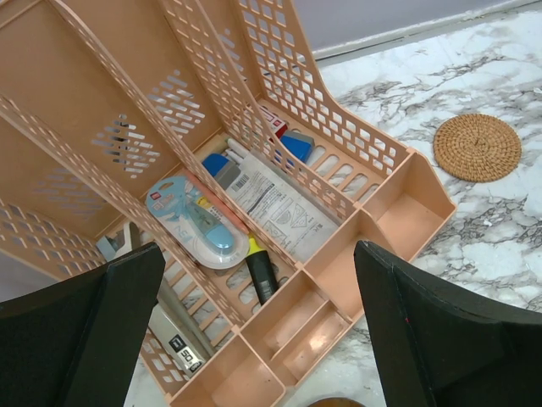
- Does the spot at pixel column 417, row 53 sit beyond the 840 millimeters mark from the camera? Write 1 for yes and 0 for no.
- 0
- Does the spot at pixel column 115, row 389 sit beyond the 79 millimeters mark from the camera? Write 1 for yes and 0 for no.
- 1
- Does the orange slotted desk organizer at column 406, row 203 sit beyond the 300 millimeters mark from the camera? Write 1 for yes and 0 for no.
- 1
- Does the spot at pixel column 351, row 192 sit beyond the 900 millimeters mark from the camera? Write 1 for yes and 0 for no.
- 0
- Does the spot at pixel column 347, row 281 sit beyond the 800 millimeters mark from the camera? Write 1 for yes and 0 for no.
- 0
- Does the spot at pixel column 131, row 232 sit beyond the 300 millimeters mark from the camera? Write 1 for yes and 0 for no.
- 1
